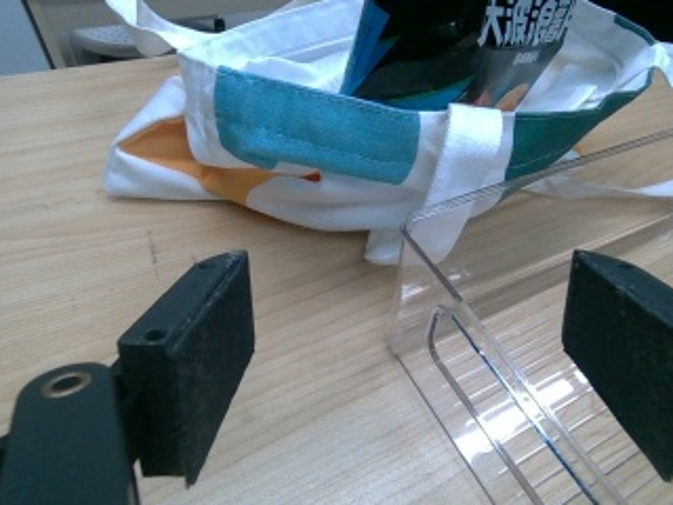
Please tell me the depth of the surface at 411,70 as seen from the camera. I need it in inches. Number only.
8.7
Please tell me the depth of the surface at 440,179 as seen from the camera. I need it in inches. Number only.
7.4
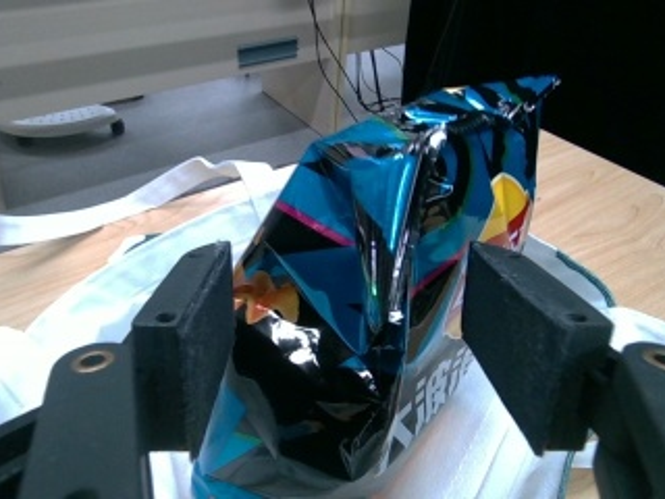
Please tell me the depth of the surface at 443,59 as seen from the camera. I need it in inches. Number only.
54.4
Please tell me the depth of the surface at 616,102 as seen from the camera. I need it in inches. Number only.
45.0
